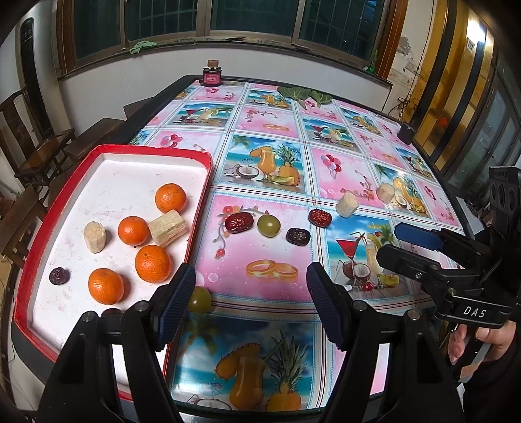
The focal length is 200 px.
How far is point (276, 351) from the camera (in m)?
0.151
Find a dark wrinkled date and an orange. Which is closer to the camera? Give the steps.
Dark wrinkled date: pixel (237, 222), depth ≈ 21.7 cm
Orange: pixel (152, 259), depth ≈ 15.9 cm
Compare the depths: 15.9 < 21.7
Closer: orange
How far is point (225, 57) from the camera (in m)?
1.020
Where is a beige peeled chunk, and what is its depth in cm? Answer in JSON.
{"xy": [94, 235], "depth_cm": 16.6}
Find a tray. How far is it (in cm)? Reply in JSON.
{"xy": [116, 181], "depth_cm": 24.4}
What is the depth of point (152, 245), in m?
0.172
